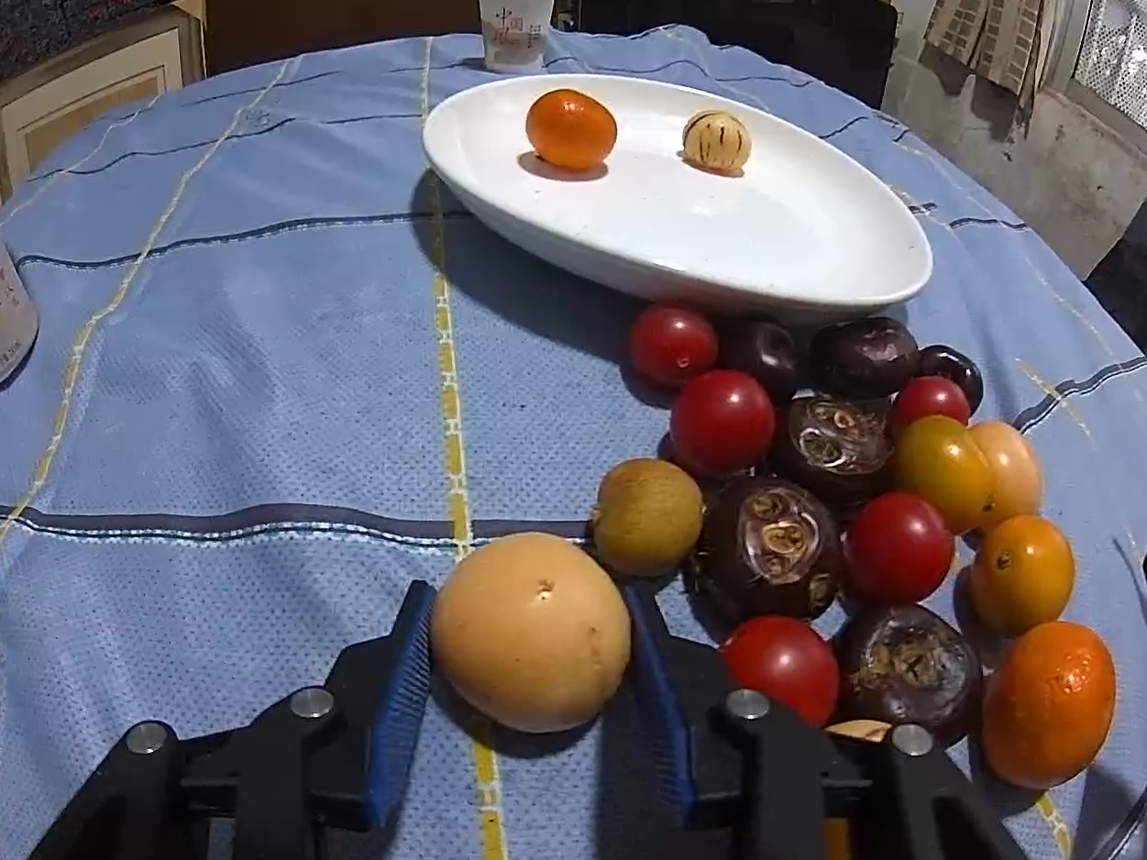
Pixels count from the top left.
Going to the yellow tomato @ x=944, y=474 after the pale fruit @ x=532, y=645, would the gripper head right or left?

Right

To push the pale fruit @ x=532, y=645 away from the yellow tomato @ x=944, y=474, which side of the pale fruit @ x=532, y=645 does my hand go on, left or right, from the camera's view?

Right

